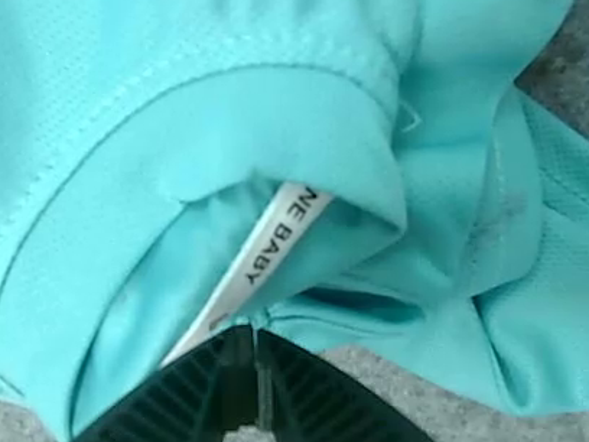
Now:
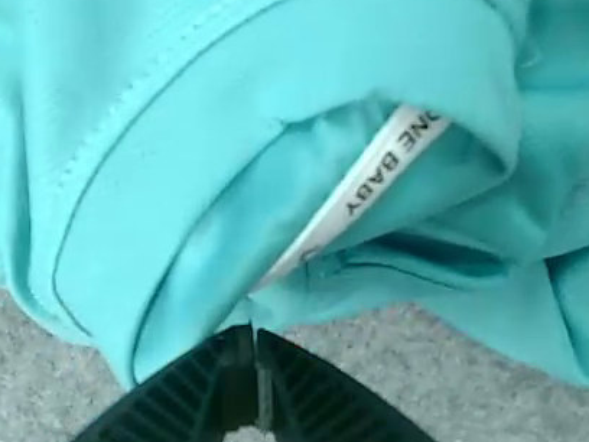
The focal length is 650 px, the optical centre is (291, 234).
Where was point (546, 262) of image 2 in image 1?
[472, 299]
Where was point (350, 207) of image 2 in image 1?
[249, 277]
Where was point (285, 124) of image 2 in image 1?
[184, 203]
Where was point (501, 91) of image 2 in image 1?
[378, 160]
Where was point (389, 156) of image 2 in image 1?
[281, 228]
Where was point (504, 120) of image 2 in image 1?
[384, 187]
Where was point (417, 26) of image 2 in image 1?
[290, 109]
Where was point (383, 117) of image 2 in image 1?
[271, 192]
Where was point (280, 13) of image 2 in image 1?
[164, 104]
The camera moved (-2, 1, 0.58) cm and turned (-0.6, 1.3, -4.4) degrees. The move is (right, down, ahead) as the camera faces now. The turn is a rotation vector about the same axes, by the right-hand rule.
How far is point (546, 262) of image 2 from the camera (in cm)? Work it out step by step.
In image 1: (472, 299)
Lens distortion: small
Corrected for the turn = (472, 299) rotated by (0.6, -1.3, 4.4) degrees = (451, 305)
Parallax in x = 451 - 546 = -95 px
Pixels from centre = 451 - 291 = 160 px
Depth = (focal length * move right - pixels from centre * move ahead) / parallax = (650 * (-2) - 160 * 0.58) / (-95) = (-1300 - 92.8) / (-95) = -1392.8 / (-95) = 14.7 cm
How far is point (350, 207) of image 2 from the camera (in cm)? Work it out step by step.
In image 1: (249, 277)
Lens distortion: small
Corrected for the turn = (249, 277) rotated by (0.6, -1.3, 4.4) degrees = (231, 266)
Parallax in x = 231 - 350 = -119 px
Pixels from centre = 231 - 291 = -60 px
Depth = (focal length * move right - pixels from centre * move ahead) / parallax = (650 * (-2) - (-60) * 0.58) / (-119) = (-1300 - (-34.8)) / (-119) = -1265.2 / (-119) = 10.6 cm
